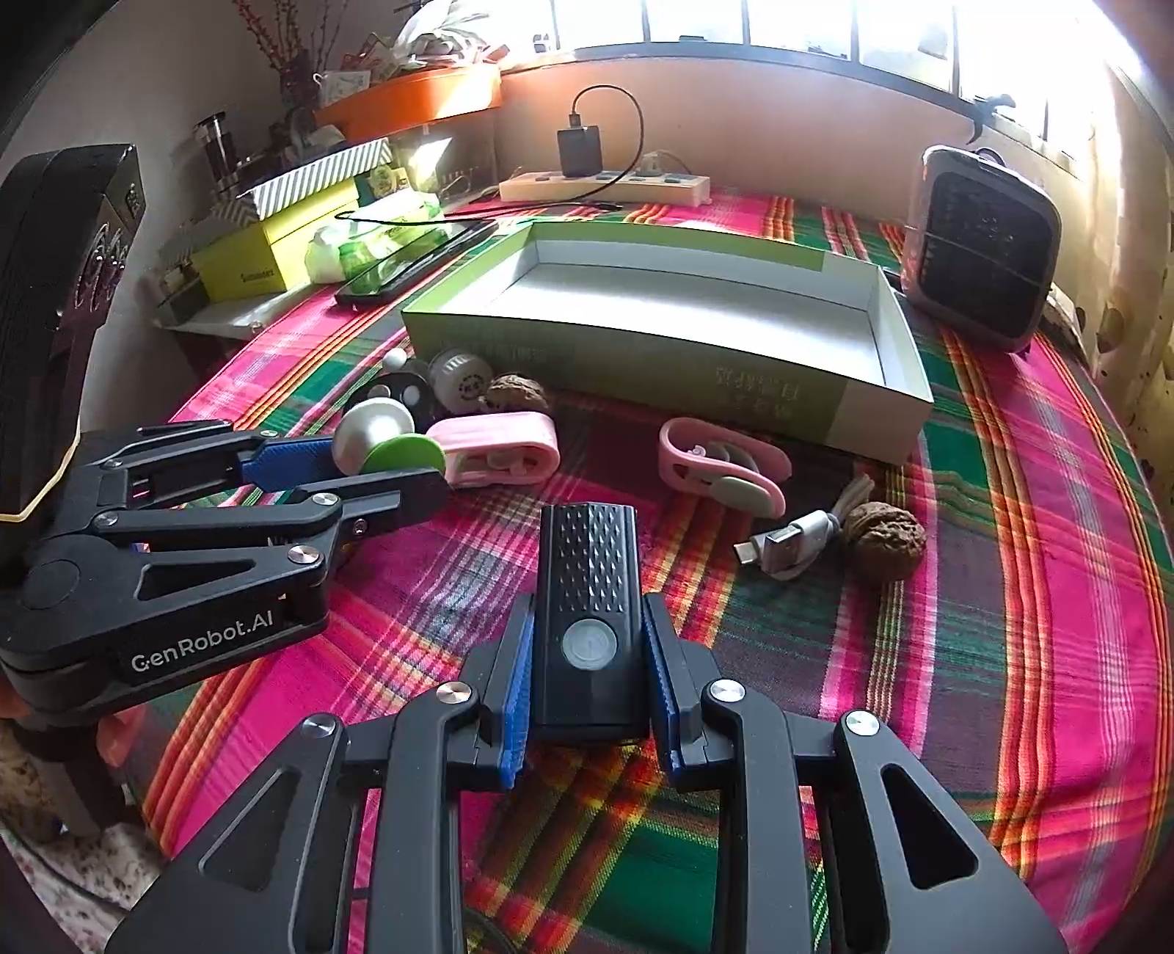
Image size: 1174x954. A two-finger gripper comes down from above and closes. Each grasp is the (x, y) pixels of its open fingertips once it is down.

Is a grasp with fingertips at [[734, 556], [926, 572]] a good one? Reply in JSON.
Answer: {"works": true}

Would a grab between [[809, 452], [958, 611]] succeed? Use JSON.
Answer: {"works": false, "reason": "blocked"}

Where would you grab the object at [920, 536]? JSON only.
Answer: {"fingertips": [[757, 595], [881, 494]]}

